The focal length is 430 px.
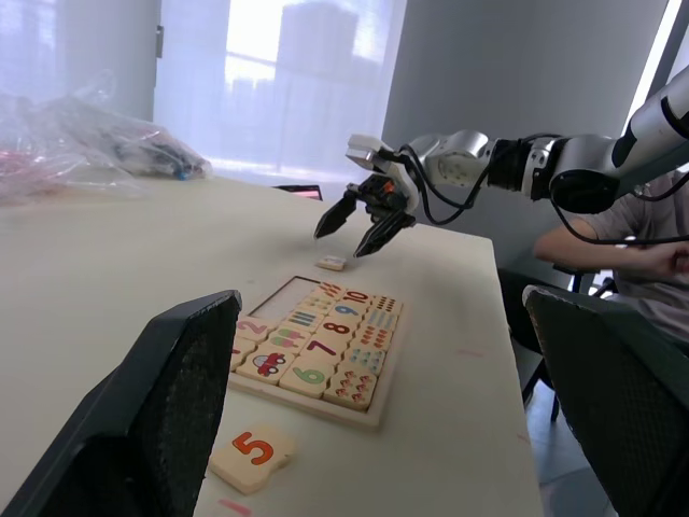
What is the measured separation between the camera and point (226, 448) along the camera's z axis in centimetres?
20.8

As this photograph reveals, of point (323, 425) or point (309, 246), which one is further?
point (309, 246)

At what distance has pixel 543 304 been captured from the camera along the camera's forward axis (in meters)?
0.10

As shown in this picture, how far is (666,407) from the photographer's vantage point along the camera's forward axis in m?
0.06

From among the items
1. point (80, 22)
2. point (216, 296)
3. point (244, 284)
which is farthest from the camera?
point (80, 22)

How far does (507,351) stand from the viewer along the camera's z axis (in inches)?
14.68

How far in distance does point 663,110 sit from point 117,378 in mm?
466

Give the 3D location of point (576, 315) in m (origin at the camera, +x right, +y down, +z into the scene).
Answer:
(0.046, 0.011, 0.083)

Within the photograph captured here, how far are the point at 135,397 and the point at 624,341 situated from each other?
0.08 meters

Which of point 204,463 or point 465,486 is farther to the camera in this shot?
point 465,486

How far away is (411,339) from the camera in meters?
0.36

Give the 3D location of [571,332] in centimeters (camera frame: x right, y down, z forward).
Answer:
(4.5, 1.5, 8.4)

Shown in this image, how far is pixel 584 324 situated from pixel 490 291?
45.8 centimetres

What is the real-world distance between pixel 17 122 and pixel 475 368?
63.3cm

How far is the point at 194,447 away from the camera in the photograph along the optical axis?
0.07m

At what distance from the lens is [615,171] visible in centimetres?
42.2

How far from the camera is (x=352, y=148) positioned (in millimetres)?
486

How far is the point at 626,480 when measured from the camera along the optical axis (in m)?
0.07

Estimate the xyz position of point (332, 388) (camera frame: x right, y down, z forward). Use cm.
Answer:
(-0.8, 8.2, 26.7)

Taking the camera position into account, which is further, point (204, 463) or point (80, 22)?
point (80, 22)

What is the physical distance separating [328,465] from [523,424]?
0.14 meters

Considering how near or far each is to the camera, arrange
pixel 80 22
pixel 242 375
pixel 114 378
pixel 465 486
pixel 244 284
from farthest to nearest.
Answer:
pixel 80 22 → pixel 244 284 → pixel 242 375 → pixel 465 486 → pixel 114 378

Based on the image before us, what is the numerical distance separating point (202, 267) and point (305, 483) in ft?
0.93
